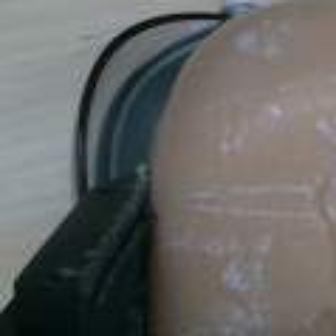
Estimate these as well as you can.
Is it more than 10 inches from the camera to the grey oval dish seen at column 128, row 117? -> no
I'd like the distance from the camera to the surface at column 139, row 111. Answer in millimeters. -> approximately 155 millimeters
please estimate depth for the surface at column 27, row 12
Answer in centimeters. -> approximately 20.4 centimeters
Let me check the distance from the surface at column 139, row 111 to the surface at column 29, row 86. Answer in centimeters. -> approximately 5.6 centimeters
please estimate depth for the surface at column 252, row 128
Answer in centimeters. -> approximately 8.2 centimeters
